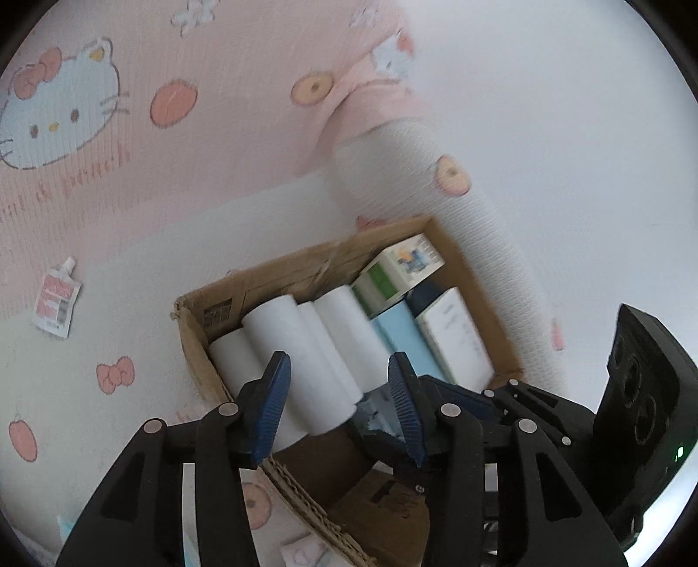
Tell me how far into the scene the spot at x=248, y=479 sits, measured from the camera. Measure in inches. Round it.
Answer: about 10 in
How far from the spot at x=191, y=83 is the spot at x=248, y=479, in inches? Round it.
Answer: about 19 in
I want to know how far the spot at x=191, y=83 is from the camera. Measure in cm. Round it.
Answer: about 22 cm
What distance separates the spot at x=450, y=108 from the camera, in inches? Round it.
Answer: about 14 in
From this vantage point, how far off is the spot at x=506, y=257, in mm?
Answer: about 302 mm
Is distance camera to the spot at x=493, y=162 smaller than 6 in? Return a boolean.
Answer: false
